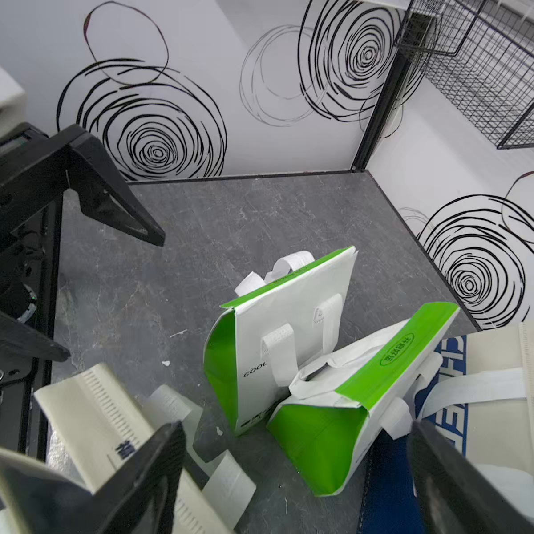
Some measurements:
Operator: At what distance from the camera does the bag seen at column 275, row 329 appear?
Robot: About 23.9 centimeters from the camera.
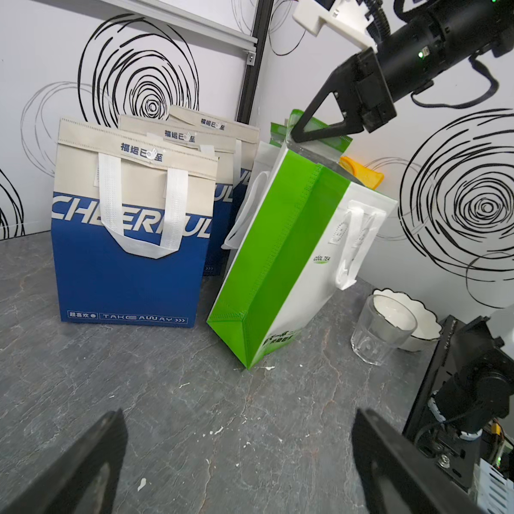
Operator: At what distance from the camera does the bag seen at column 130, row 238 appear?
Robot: About 36.6 centimeters from the camera.
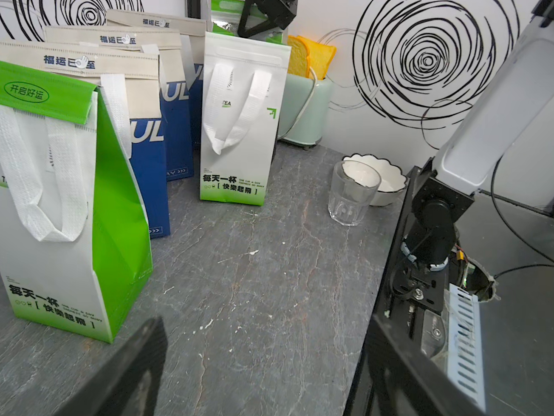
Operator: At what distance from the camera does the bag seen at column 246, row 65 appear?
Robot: About 42.5 centimeters from the camera.
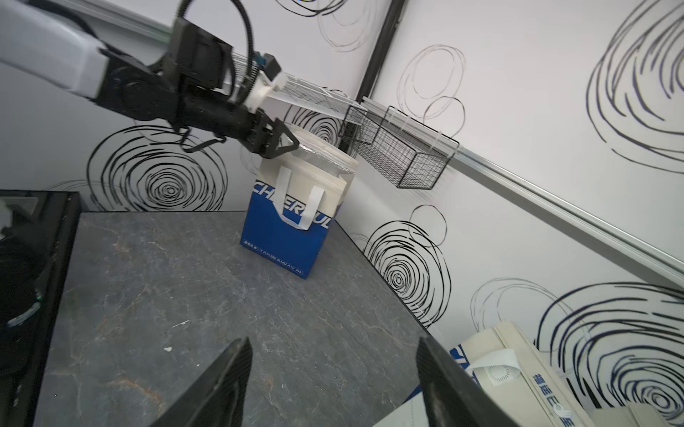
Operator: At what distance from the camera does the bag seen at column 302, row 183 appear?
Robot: About 53.8 centimeters from the camera.
